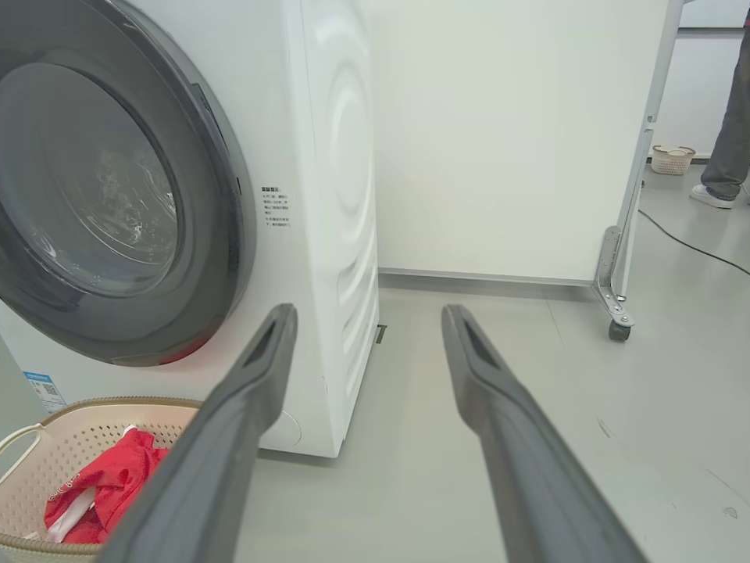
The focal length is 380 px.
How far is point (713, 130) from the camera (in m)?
2.417
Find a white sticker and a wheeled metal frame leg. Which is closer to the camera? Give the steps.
White sticker: at (276, 212), depth ≈ 41.3 cm
Wheeled metal frame leg: at (620, 327), depth ≈ 82.2 cm
Depths: 41.3 < 82.2
Closer to the camera: white sticker
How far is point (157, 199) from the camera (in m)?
0.455
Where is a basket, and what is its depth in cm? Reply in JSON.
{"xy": [1, 507], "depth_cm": 46.3}
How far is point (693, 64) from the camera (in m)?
2.340
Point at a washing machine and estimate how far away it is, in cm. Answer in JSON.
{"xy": [141, 131], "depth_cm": 38.9}
